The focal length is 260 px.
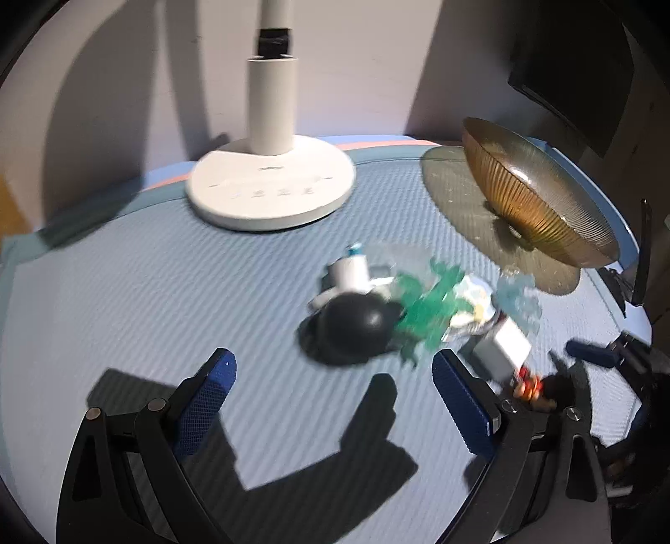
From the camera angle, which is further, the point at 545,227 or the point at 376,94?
the point at 376,94

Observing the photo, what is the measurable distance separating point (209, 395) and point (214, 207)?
14.2 cm

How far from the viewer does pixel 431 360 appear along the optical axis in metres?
0.144

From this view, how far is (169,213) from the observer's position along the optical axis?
185 mm

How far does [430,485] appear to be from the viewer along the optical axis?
0.323 ft

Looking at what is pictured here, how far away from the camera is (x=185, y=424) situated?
6.1 centimetres

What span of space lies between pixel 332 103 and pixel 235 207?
0.210 m

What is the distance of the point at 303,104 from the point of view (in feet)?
0.856

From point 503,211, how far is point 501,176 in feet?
0.140

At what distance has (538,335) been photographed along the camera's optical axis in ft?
0.528

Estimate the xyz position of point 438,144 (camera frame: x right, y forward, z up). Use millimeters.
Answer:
(163, 331, 205)

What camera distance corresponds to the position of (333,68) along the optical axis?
23.2 cm

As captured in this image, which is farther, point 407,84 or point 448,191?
point 407,84

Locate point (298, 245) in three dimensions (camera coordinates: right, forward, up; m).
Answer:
(-0.024, 0.182, 0.024)

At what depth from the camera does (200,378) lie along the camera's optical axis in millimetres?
80

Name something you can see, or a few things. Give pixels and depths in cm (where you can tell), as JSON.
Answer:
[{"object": "white charger", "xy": [505, 350], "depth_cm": 12.4}, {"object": "ribbed amber bowl", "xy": [540, 197]}, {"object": "black ball", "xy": [350, 324], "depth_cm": 11.7}]

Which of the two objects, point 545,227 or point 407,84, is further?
point 407,84

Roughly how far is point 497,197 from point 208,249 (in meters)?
0.259
